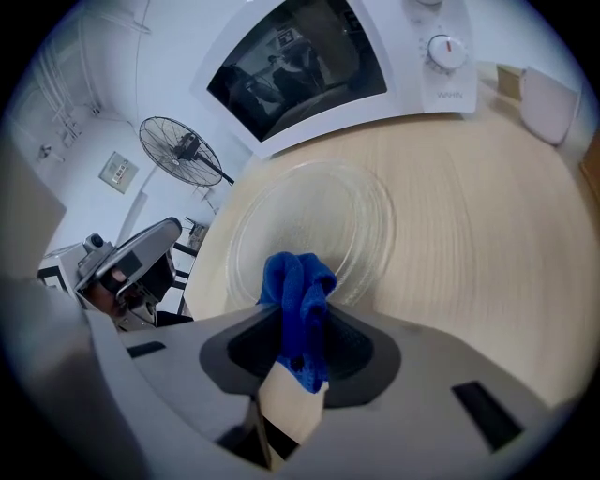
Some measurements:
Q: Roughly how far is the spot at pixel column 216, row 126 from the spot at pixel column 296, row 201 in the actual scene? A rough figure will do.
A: Around 65 in, point to point.
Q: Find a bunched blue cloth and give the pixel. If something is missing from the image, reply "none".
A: column 297, row 299
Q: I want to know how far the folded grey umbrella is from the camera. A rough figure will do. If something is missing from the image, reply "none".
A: none
